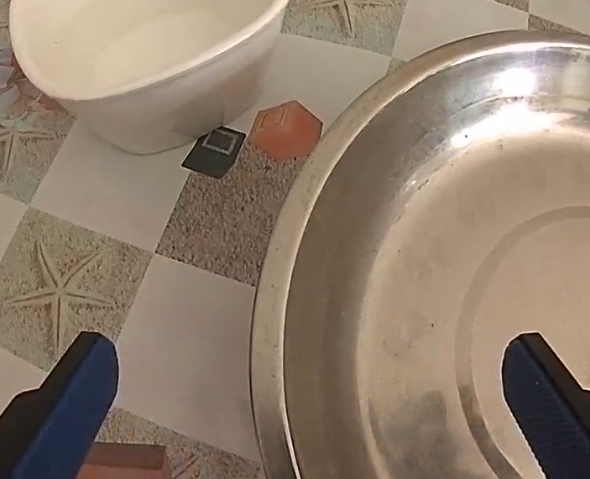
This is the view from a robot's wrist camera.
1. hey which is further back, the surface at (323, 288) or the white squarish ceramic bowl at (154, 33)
The white squarish ceramic bowl at (154, 33).
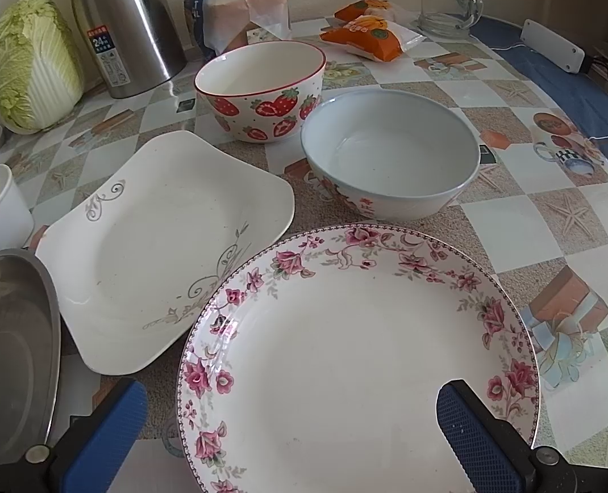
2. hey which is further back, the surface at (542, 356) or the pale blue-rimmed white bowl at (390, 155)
The pale blue-rimmed white bowl at (390, 155).
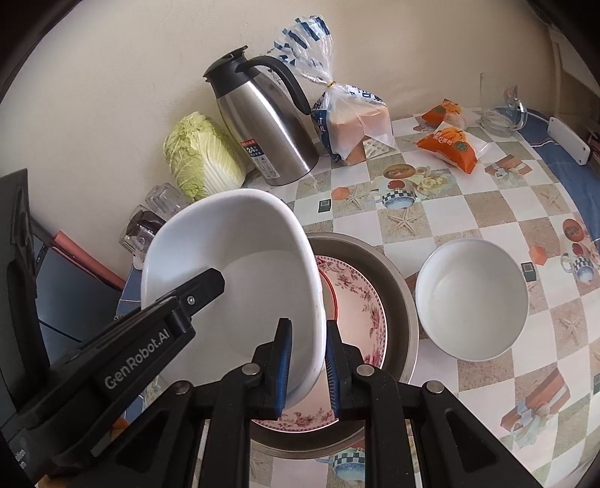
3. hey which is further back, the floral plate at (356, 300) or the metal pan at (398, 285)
The floral plate.
